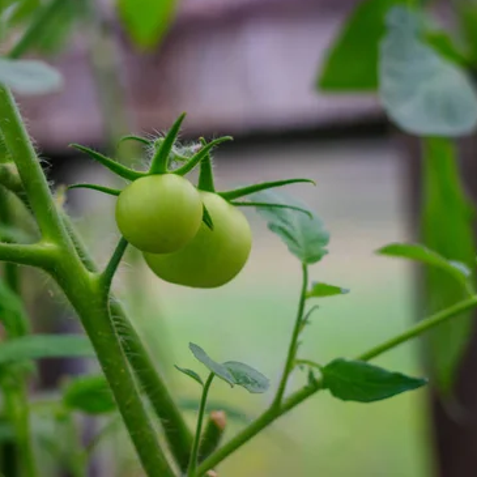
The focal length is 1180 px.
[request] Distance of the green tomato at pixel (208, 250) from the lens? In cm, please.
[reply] 29
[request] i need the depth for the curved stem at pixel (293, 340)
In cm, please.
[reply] 30
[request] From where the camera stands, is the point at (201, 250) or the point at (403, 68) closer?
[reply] point at (201, 250)
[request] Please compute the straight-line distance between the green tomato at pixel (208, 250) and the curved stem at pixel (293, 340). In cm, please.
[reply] 3
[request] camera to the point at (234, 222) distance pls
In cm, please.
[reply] 30
